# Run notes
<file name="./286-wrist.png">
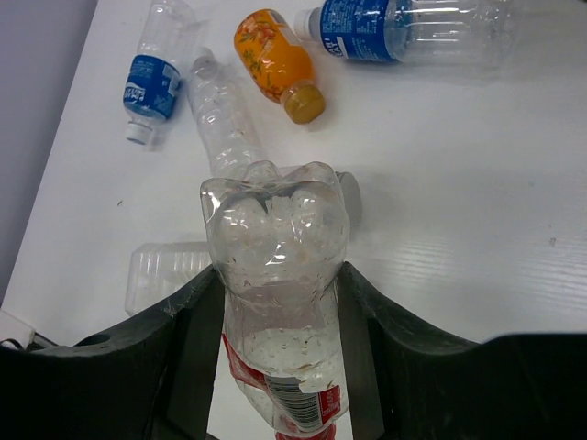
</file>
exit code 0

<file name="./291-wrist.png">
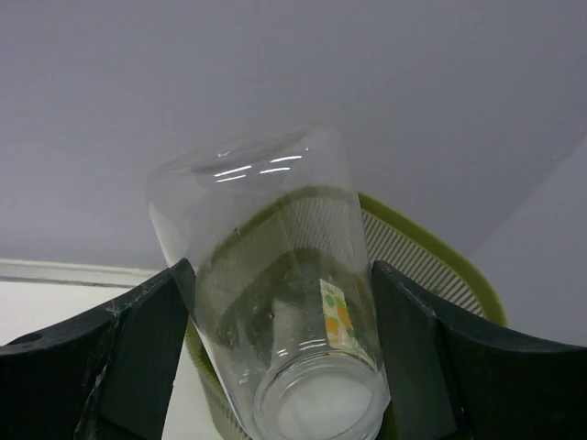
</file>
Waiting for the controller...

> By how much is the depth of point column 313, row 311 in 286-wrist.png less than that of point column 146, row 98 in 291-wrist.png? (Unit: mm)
257
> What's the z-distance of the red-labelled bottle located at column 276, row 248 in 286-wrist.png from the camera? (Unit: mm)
125
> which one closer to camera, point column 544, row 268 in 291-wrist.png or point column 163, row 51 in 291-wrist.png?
point column 163, row 51 in 291-wrist.png
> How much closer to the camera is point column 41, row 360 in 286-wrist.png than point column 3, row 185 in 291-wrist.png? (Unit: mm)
449
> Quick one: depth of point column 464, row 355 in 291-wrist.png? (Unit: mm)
67
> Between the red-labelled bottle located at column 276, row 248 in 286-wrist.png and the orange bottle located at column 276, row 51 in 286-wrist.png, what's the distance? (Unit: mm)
290
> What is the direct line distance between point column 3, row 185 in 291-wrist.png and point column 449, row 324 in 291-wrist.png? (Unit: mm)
601
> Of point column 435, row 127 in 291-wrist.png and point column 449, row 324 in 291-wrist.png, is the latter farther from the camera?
no
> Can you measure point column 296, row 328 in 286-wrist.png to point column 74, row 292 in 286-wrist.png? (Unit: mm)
520
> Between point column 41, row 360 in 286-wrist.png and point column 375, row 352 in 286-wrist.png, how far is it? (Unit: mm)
56
